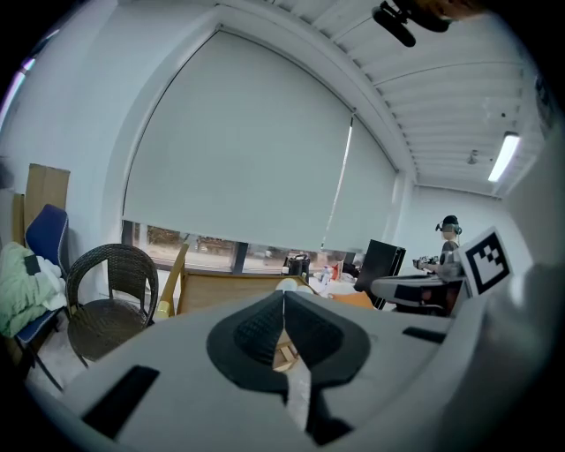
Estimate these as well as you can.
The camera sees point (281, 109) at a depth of 0.894 m.
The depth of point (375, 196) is 1.875 m.
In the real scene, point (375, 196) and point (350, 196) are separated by 0.749 m, point to point.
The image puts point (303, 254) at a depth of 1.264 m.
